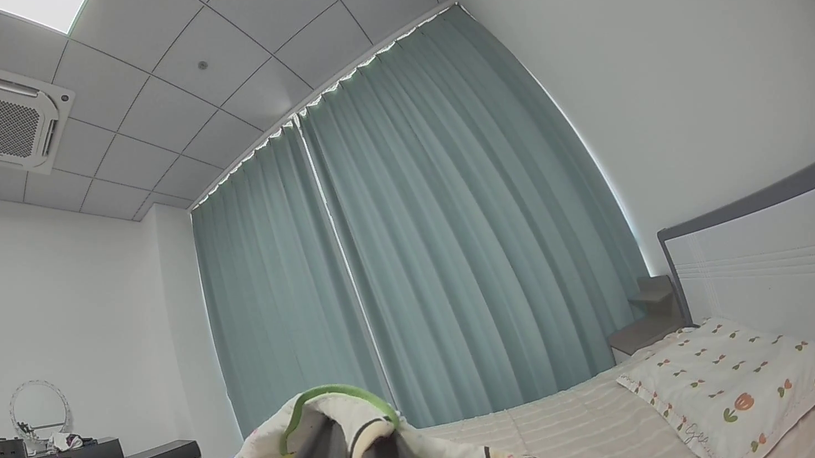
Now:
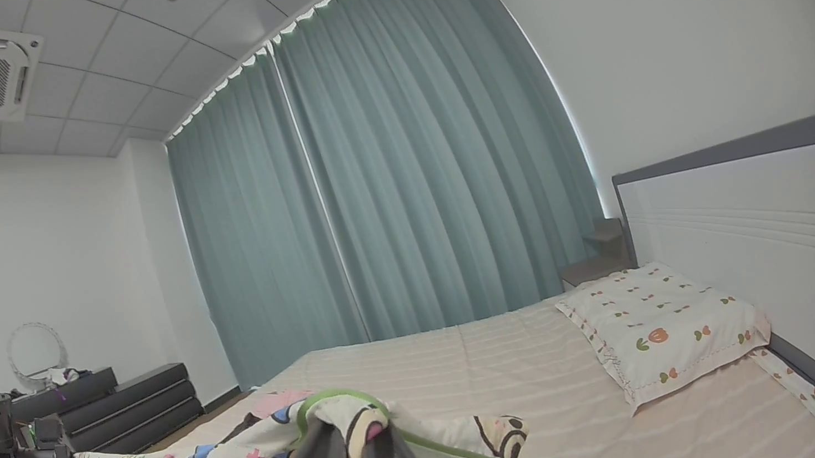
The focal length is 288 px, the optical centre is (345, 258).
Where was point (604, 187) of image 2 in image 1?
[647, 245]
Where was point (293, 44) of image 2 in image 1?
[319, 116]
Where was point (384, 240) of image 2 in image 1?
[419, 317]
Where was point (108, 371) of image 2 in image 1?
[114, 442]
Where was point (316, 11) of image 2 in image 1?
[341, 84]
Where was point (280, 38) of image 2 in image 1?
[306, 110]
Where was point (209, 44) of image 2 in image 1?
[237, 116]
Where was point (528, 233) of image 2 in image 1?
[573, 302]
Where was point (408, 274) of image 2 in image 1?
[446, 353]
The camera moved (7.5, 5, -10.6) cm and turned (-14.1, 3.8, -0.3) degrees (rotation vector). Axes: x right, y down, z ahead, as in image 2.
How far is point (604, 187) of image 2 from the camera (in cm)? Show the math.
In image 1: (647, 245)
Lens distortion: too large to triangulate
Depth: about 115.7 cm
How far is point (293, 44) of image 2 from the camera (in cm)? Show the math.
In image 1: (319, 116)
Lens distortion: too large to triangulate
Depth: about 196.4 cm
